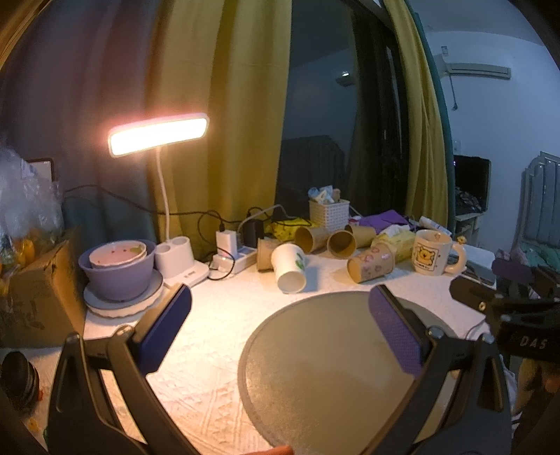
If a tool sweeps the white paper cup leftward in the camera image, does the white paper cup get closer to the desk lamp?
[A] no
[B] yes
B

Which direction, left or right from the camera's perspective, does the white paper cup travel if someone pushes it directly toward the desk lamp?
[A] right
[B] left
B

